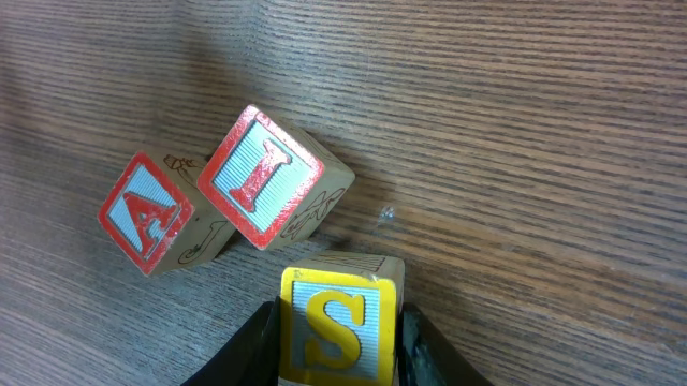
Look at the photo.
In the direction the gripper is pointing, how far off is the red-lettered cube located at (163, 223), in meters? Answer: Approx. 0.019m
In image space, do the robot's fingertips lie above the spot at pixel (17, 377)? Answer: Yes
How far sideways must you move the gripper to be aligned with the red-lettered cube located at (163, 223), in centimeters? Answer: Left 5.3cm
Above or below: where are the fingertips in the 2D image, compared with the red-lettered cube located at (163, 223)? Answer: Below
